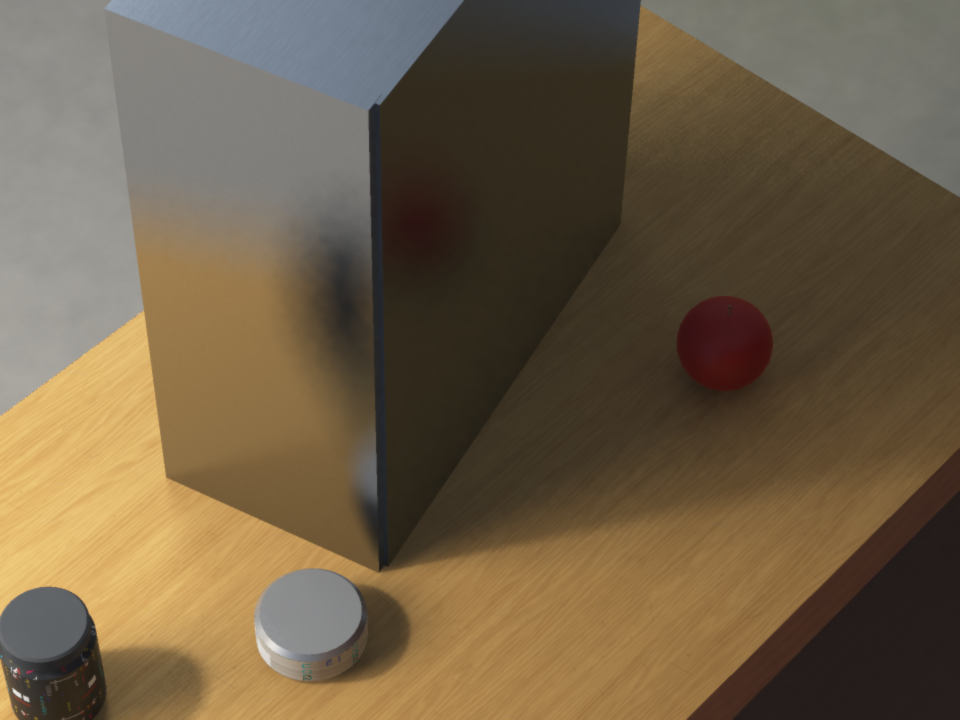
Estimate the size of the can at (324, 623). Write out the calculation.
Physical size ≈ 8.4 cm
Endpoints: (255, 628), (367, 620)
Size in pixels = √((367 − 255)² + (628 − 620)²) = 112 px
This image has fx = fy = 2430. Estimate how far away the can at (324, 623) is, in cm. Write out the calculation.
Depth = focal length × physical size ÷ size in pixels = 2430 × 8.4 ÷ 112 = 182.2 cm
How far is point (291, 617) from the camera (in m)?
1.823
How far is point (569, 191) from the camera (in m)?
1.960
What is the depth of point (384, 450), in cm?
178.5
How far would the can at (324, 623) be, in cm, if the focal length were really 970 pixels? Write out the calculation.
Depth = focal length × physical size ÷ size in pixels = 970 × 8.4 ÷ 112 = 72.8 cm
